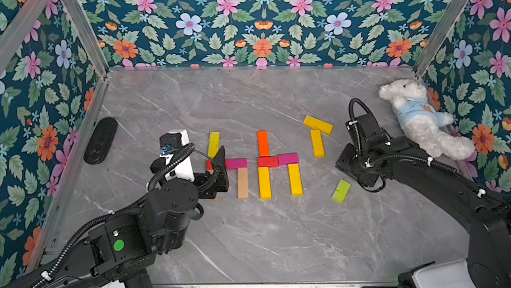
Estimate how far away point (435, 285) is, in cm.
59.7
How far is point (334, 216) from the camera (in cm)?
88.8
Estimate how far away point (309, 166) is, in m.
0.982
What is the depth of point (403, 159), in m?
0.598
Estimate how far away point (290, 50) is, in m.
1.203
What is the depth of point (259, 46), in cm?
119.3
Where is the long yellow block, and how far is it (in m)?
(214, 139), 1.026 m
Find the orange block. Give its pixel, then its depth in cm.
(263, 140), 102.1 cm
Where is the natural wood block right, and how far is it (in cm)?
(243, 173), 95.4 cm
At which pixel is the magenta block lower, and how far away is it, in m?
(287, 159), 0.982 m
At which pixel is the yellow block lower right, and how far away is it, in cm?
(265, 176), 94.2 cm
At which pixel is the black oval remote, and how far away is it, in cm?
(101, 141), 99.7 cm
